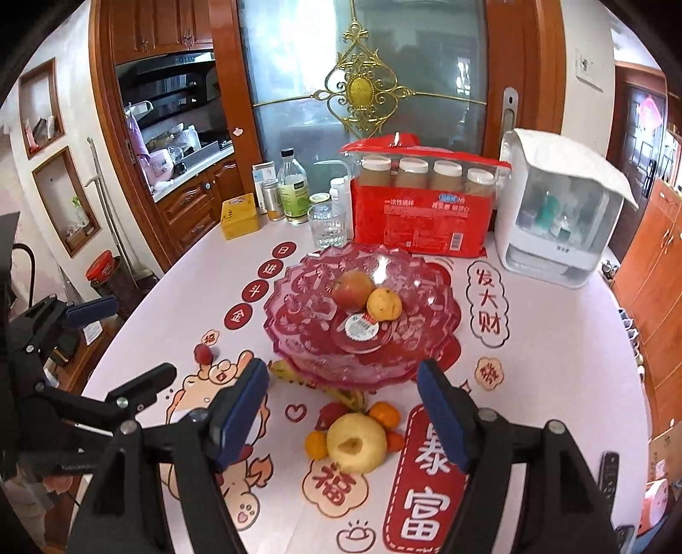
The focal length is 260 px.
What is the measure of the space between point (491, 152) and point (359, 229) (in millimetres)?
375

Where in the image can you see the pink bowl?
(439,345)

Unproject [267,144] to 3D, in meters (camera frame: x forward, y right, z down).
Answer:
(0.643, -0.217, -0.430)

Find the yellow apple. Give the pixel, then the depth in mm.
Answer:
(356, 443), 246 mm

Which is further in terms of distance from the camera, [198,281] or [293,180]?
[293,180]

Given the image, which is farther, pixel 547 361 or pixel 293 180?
pixel 293 180

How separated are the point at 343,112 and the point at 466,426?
67.6cm

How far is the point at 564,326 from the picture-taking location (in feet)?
1.202

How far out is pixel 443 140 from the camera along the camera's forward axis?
511 millimetres

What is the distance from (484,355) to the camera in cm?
35.8

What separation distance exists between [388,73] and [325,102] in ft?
0.586

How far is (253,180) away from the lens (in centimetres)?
71.8

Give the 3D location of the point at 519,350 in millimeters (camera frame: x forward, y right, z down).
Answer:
(353, 294, 94)

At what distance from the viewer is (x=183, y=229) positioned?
132.7 cm

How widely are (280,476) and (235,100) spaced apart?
84.1 centimetres

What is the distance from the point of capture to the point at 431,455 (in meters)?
0.267

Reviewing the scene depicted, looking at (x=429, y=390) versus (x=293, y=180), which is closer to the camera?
(x=429, y=390)

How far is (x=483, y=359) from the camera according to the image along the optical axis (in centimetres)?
35.2

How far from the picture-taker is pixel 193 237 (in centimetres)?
142.1
